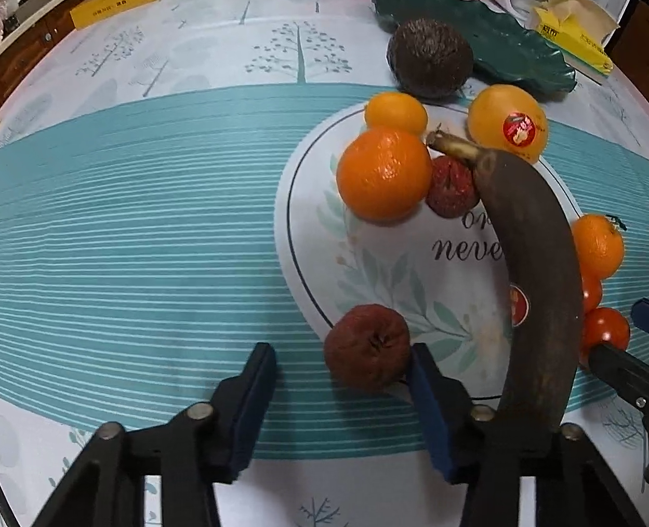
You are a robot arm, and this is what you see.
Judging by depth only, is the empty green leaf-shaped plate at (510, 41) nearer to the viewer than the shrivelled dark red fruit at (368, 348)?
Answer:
No
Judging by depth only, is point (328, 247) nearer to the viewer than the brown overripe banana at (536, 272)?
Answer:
No
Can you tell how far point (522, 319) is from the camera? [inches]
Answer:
Depth: 4.4 in.
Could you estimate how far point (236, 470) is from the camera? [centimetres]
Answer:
Approximately 6.5 cm.
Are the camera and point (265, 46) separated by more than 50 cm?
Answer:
No
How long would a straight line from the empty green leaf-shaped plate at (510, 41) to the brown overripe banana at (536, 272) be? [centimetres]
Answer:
It comes to 36.0 cm.
